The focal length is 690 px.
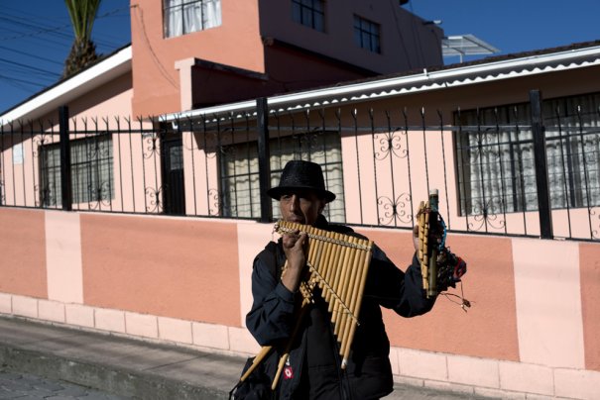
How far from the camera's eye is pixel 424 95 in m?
8.94

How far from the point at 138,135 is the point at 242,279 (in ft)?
21.0

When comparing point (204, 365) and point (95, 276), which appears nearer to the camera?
point (204, 365)

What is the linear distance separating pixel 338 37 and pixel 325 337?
1218cm

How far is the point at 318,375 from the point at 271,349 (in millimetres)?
236

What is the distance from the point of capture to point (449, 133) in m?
8.81

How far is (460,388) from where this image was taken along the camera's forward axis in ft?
18.6

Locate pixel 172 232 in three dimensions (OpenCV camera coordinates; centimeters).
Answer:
(-137, 35, 745)

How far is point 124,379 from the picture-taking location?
6.17 m

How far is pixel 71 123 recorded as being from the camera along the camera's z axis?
47.2 feet

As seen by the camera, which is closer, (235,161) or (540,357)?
(540,357)

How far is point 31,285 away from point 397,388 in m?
5.06

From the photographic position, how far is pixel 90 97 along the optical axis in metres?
13.9

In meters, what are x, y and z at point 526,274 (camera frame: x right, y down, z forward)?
(1.77, 0.59, 5.43)

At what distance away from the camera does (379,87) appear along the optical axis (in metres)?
8.50

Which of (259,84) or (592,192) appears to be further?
(259,84)

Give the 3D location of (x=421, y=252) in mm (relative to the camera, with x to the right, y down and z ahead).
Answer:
(452, 197, 2568)

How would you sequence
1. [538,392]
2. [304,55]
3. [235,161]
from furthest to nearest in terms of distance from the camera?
1. [304,55]
2. [235,161]
3. [538,392]

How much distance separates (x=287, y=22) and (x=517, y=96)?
18.1 feet

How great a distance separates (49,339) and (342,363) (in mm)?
5794

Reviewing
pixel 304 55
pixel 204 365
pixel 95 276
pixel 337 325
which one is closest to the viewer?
pixel 337 325

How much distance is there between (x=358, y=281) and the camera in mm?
2699

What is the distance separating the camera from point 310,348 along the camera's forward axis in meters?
2.79
